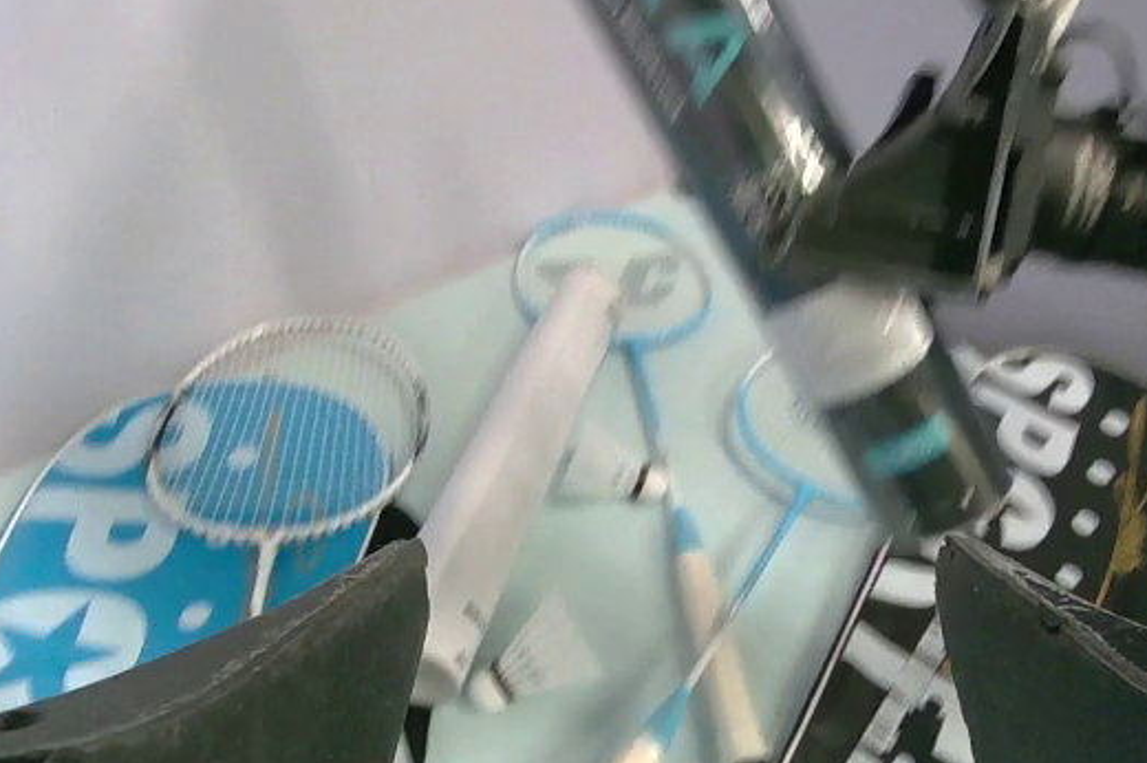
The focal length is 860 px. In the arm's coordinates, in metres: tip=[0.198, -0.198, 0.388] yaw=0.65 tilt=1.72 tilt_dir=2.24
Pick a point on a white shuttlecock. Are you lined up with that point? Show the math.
White shuttlecock: at (550, 658)
Spot straight below the gripper: below the image
Offset right in the image ≈ -0.052 m
Offset up in the image ≈ 0.216 m
Image right, in the arm's axes = (cos(yaw), sin(yaw)) = (cos(0.65), sin(0.65)) = (0.796, 0.605)
Image up, in the arm's axes = (-sin(yaw), cos(yaw)) = (-0.605, 0.796)
Move = offset right * image right + offset up * image up = -0.052 * (0.796, 0.605) + 0.216 * (-0.605, 0.796) = (-0.172, 0.140) m
New position = tip + move = (0.198, -0.198) + (-0.172, 0.140) = (0.026, -0.058) m
Length of the move = sqrt((-0.172)^2 + 0.140^2) = 0.222 m
Lined up (within 0.02 m)? 0.222 >= 0.02, so no
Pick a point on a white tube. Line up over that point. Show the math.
White tube: at (481, 514)
Spot straight below the gripper: below the image
Offset right in the image ≈ -0.105 m
Offset up in the image ≈ 0.293 m
Image right, in the arm's axes = (cos(yaw), sin(yaw)) = (cos(0.65), sin(0.65)) = (0.796, 0.605)
Image up, in the arm's axes = (-sin(yaw), cos(yaw)) = (-0.605, 0.796)
Move = offset right * image right + offset up * image up = -0.105 * (0.796, 0.605) + 0.293 * (-0.605, 0.796) = (-0.261, 0.170) m
New position = tip + move = (0.198, -0.198) + (-0.261, 0.170) = (-0.063, -0.028) m
Length of the move = sqrt((-0.261)^2 + 0.170^2) = 0.311 m
Already lined up (within 0.02 m)? 0.311 >= 0.02, so no
